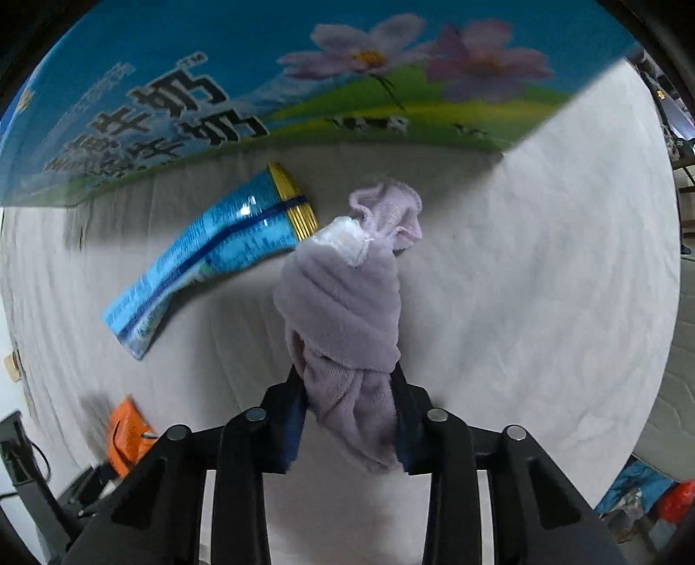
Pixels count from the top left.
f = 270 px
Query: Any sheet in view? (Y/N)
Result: Y
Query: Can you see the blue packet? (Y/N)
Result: Y
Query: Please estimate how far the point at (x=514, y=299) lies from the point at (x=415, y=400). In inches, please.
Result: 2.7 inches
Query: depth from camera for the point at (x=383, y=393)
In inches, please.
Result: 3.6 inches
